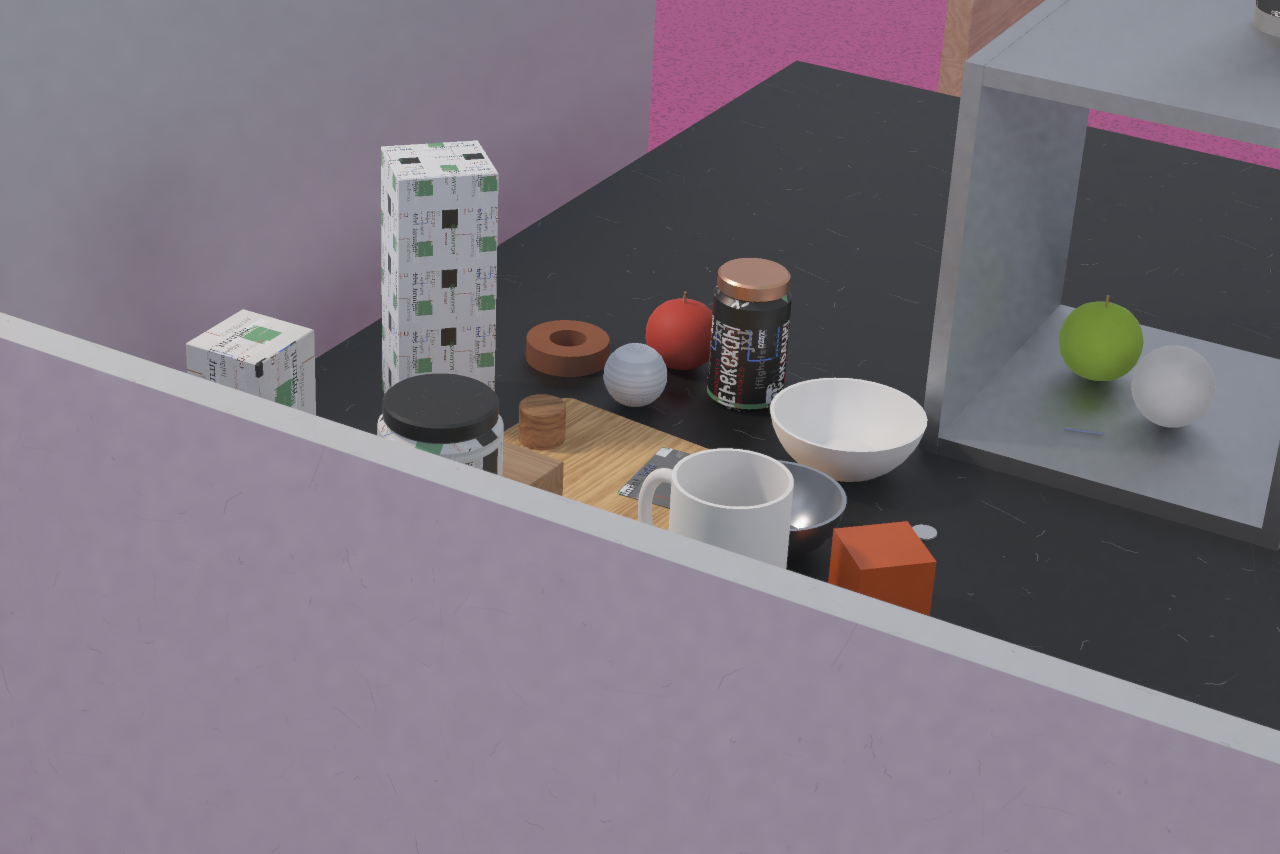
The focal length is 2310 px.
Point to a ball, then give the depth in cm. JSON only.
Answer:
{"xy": [635, 375], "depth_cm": 187.4}

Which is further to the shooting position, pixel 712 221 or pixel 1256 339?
pixel 712 221

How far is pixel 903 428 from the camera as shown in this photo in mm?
1841

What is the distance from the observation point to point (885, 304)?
210.6 centimetres

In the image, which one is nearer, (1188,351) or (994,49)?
(994,49)

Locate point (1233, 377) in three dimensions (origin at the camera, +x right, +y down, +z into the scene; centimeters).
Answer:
(50.6, -4.2, 197.4)

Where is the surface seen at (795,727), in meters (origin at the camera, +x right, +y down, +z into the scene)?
(0.063, 0.121, 0.930)

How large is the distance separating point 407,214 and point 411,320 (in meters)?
0.090

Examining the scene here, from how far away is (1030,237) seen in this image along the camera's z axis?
194.0 centimetres

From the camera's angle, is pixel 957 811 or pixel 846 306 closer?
pixel 957 811

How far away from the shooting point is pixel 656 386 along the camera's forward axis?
6.178ft

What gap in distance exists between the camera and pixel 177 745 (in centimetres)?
112.9

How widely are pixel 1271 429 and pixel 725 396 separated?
1.467ft

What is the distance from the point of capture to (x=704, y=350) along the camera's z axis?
76.49 inches

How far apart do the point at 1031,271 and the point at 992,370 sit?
3.81 inches

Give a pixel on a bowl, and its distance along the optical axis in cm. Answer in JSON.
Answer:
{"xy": [847, 426], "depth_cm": 186.6}

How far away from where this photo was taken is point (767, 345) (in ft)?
6.152

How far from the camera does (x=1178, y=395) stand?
184.6 cm

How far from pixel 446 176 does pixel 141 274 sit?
0.401 metres
